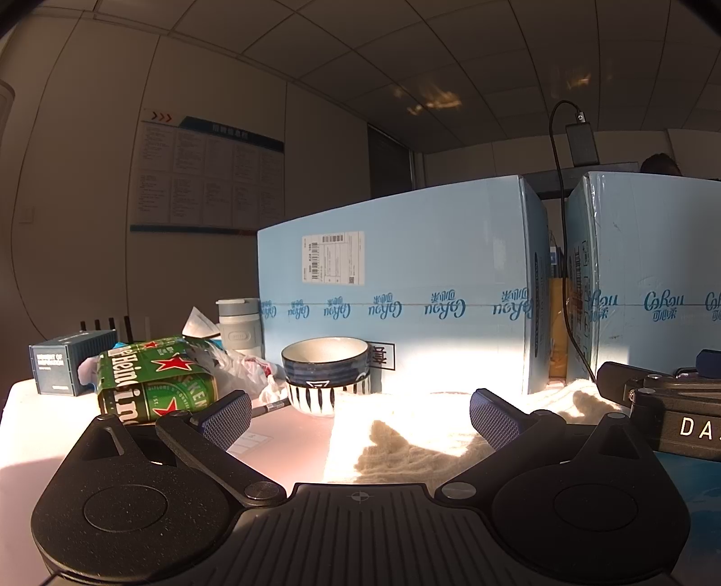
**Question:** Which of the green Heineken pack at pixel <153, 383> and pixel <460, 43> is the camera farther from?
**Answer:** Pixel <460, 43>.

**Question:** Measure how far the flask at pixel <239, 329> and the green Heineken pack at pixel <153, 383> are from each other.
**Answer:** 0.8 feet.

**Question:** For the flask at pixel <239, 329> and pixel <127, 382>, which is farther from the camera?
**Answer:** The flask at pixel <239, 329>.

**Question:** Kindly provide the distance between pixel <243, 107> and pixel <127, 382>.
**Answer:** 7.8 feet.

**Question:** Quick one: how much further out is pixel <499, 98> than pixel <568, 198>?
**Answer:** 7.3 feet.

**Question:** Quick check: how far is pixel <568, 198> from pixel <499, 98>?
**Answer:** 10.3 feet.

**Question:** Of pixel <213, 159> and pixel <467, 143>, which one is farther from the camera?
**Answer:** Pixel <467, 143>.

